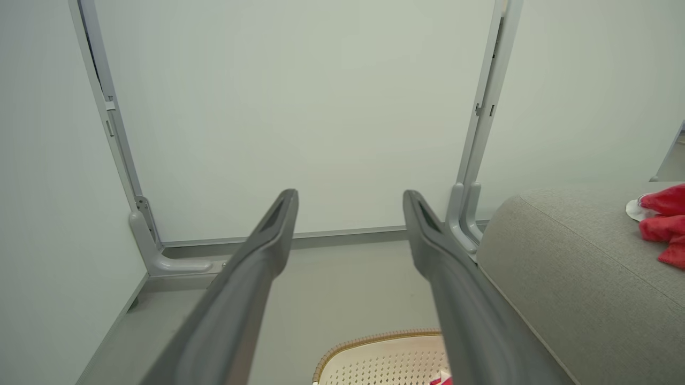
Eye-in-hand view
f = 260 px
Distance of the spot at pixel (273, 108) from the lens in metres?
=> 0.660
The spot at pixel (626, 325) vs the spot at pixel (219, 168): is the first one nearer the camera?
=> yes
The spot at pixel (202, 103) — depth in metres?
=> 0.624
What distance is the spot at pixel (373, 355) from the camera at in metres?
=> 0.456
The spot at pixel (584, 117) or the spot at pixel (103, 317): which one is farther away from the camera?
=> spot at pixel (584, 117)
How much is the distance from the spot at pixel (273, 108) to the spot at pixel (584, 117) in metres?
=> 0.991
